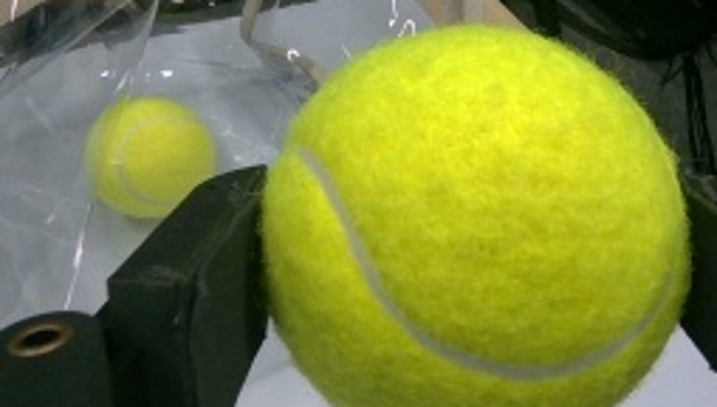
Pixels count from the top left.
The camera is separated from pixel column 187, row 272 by 7.1cm.
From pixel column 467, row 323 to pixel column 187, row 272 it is 3.2cm.
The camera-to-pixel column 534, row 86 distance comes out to 7.5cm.
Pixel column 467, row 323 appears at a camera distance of 7.1cm.
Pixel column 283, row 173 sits 8.6cm from the camera.
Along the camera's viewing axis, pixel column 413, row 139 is 7.4cm out.
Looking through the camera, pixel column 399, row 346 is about 7.4cm away.
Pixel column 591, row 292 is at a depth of 7.1cm.
